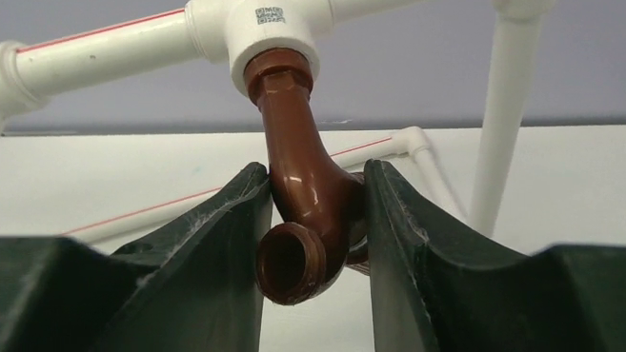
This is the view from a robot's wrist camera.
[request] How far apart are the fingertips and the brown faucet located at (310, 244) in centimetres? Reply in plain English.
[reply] Close to 4.2 cm.
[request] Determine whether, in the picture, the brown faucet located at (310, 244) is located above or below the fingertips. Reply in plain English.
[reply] In the picture, the brown faucet located at (310, 244) is below the fingertips.
